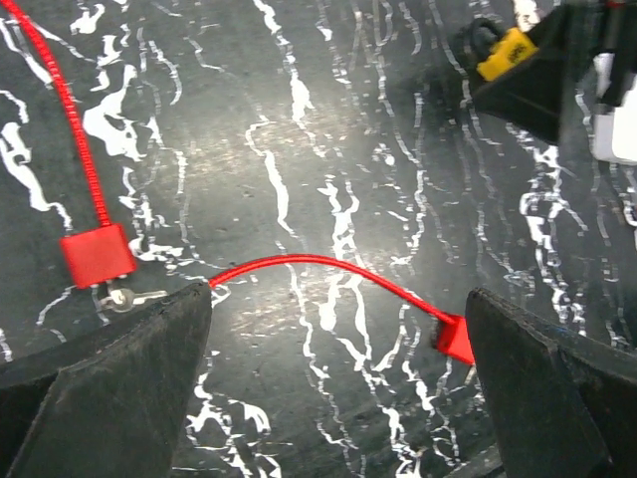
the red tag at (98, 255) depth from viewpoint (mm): 256
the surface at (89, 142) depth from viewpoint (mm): 269
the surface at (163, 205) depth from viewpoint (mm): 285
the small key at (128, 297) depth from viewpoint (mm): 281
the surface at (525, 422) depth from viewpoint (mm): 98
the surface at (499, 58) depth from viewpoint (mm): 340
